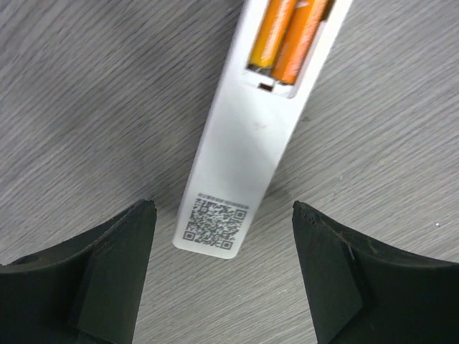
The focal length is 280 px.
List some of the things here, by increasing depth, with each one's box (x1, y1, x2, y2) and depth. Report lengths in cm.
orange battery: [249, 0, 297, 69]; 9.8 cm
orange battery: [271, 0, 328, 85]; 10.2 cm

